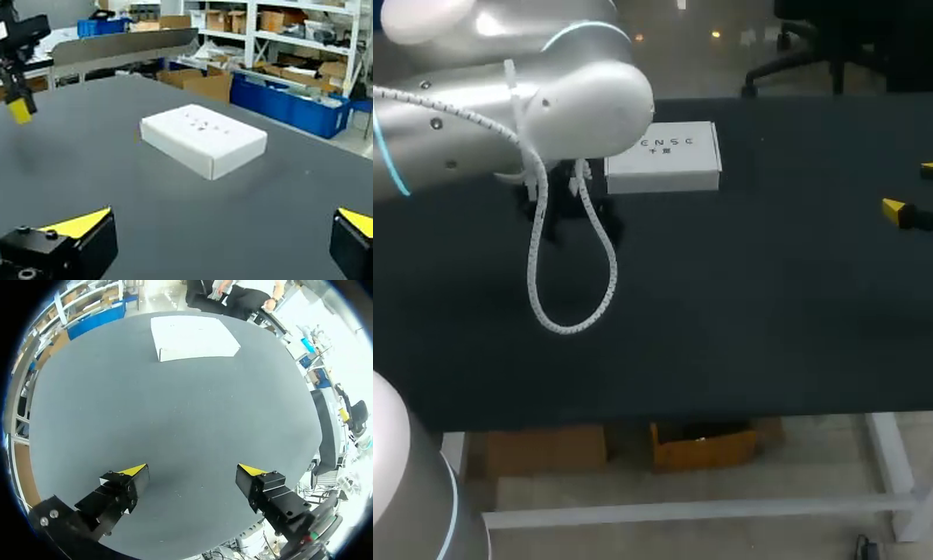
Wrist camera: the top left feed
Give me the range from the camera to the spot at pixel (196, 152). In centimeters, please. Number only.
47.6
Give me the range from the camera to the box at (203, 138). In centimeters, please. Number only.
50.7
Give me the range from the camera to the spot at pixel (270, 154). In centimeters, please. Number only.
53.1
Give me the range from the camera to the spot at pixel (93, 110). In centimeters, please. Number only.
72.7
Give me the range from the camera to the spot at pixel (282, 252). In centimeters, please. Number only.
31.9
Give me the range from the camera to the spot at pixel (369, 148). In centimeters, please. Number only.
201.8
